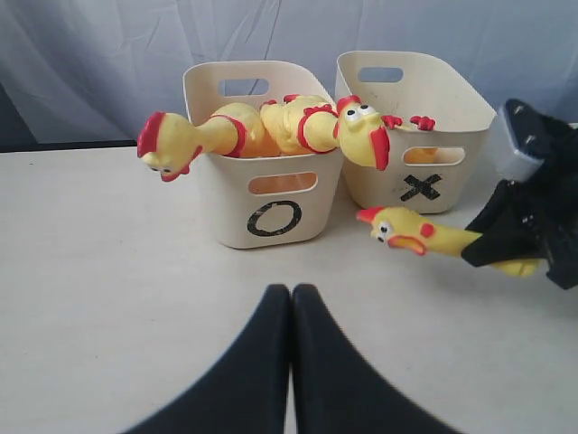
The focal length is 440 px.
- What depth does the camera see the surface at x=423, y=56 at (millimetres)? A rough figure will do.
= 710
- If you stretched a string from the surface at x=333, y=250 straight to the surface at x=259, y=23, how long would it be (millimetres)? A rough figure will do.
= 417
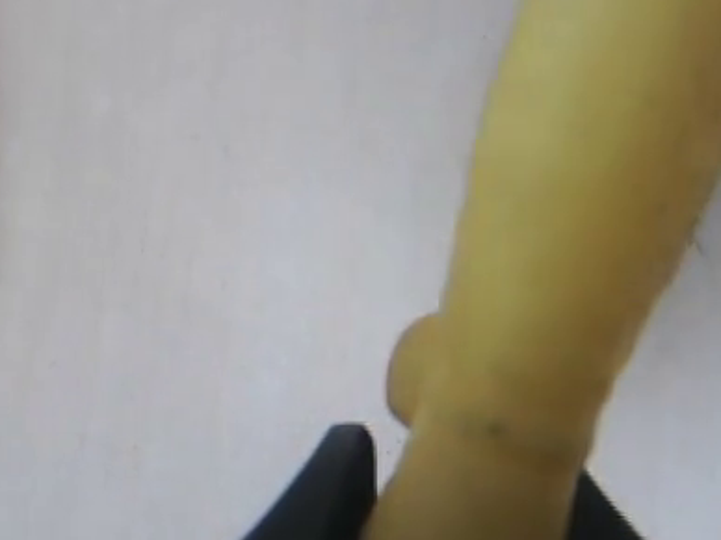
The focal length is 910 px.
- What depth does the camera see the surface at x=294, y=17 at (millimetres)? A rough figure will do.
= 201
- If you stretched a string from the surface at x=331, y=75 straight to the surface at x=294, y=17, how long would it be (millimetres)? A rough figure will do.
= 16
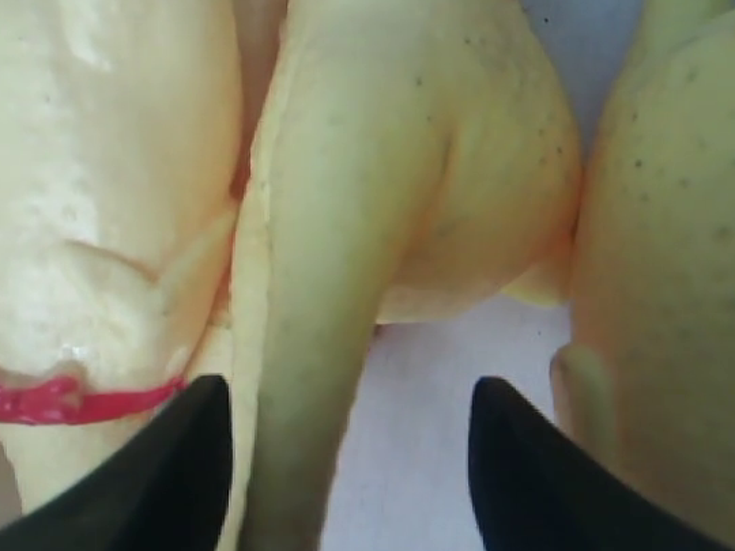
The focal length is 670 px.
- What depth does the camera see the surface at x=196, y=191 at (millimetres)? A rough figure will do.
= 160
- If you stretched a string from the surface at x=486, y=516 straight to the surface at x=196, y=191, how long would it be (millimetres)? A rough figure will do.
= 98
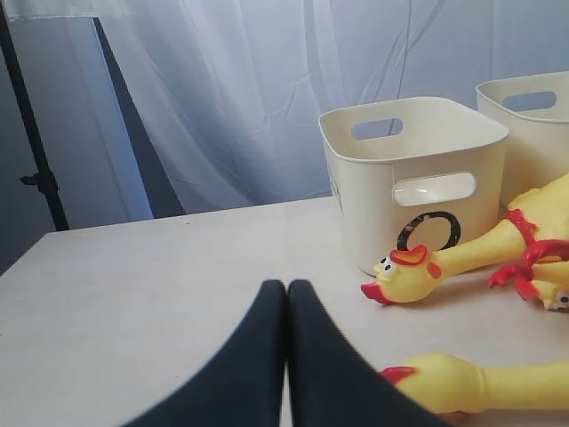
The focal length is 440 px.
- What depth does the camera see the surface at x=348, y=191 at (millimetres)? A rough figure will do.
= 453
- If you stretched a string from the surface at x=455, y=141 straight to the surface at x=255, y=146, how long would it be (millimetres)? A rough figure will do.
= 403
